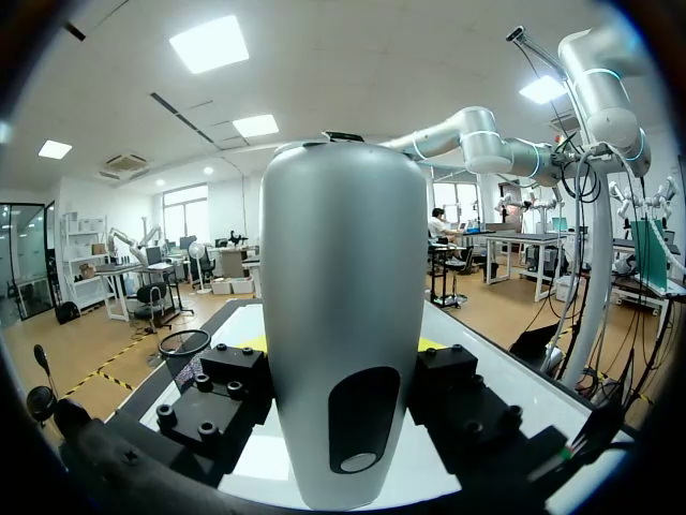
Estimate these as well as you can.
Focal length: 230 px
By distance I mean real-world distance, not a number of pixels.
what is distance between the spot at <319, 78> and the spot at <306, 106>
about 66 cm
camera to the spot at <247, 199> distance pls
about 503 cm
does the spot at <319, 78> sit further than 300 cm away from the lens
no
